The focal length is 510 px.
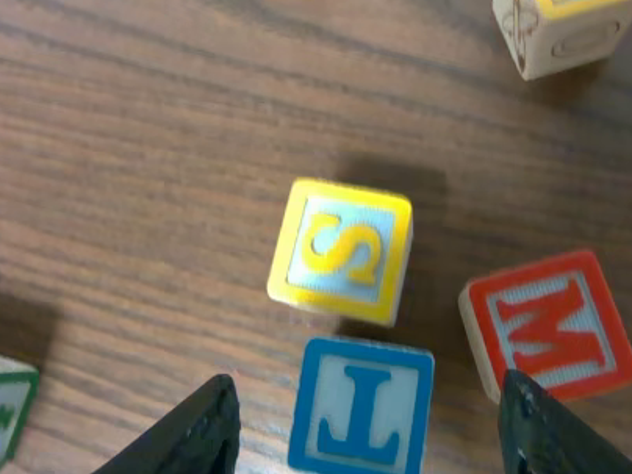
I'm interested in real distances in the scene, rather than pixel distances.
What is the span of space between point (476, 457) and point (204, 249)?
0.325 feet

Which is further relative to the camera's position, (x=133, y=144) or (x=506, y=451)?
(x=133, y=144)

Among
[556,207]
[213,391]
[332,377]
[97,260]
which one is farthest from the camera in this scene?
[97,260]

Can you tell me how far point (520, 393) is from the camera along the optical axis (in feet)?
0.271

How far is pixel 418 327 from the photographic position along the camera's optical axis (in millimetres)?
143

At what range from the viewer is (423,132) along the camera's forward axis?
0.156 m

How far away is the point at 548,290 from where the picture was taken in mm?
110

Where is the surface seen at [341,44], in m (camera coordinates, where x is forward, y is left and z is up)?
(0.167, -0.009, 0.064)

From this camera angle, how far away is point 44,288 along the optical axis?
16.8 centimetres

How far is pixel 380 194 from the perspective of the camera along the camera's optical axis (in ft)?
0.400

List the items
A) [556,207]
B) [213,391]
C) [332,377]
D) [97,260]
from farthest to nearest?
1. [97,260]
2. [556,207]
3. [332,377]
4. [213,391]

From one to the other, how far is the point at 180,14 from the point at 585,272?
0.156 m

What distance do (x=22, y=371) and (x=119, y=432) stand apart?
33 mm

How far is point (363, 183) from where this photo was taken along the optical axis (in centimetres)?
15.6

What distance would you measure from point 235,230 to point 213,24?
7.5 cm

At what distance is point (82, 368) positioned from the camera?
0.160m

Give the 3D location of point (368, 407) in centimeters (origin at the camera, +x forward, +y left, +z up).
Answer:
(11.1, -1.2, -3.8)

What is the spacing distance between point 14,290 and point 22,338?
0.63 inches

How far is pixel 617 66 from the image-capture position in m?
0.148

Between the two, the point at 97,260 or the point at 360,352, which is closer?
the point at 360,352

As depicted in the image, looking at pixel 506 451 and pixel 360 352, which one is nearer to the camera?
pixel 506 451

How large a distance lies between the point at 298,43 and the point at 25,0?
107 mm

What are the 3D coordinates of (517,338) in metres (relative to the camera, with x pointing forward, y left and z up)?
(0.109, -0.045, -0.023)
